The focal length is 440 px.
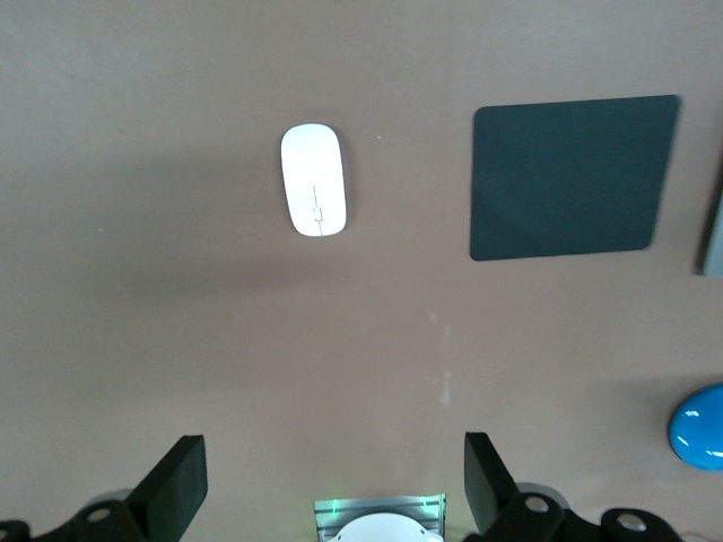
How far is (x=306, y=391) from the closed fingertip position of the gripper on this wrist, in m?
0.40

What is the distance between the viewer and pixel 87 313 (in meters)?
0.50

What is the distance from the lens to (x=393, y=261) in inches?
19.05

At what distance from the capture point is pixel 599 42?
0.40m

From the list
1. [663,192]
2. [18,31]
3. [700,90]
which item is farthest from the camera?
[663,192]

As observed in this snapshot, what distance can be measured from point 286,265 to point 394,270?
12.0 centimetres

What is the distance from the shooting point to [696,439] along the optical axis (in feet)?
1.93

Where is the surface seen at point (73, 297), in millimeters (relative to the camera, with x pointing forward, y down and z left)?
(490, 24, 328)

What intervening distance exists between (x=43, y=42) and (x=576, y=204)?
0.53 m

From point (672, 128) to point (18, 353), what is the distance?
30.11 inches

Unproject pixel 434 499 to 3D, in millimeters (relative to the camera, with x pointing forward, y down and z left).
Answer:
(638, 328, -102)

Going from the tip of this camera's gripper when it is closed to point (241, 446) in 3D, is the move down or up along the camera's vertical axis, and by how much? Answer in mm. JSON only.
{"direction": "down", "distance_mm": 167}

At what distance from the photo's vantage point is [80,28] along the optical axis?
0.39 m

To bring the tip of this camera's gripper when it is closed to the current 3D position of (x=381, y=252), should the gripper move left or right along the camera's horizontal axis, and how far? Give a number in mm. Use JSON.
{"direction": "right", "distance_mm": 28}

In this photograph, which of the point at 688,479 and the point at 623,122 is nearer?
the point at 623,122

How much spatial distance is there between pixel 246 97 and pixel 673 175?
441 mm

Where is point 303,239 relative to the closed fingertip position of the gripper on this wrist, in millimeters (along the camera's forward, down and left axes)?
(307, -101, 56)

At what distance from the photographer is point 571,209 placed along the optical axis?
0.46m

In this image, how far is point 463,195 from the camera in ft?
1.50

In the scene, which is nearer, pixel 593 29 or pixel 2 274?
pixel 593 29

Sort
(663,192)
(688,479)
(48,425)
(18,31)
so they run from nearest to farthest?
(18,31) < (663,192) < (48,425) < (688,479)

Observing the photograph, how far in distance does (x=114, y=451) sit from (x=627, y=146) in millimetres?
719

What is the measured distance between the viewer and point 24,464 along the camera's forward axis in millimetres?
587

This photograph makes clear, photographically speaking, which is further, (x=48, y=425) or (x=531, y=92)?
(x=48, y=425)

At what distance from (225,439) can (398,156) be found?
1.401 ft

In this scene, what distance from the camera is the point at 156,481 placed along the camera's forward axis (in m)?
0.12

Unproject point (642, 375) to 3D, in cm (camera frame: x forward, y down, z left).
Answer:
(55.8, 12.8, -35.6)
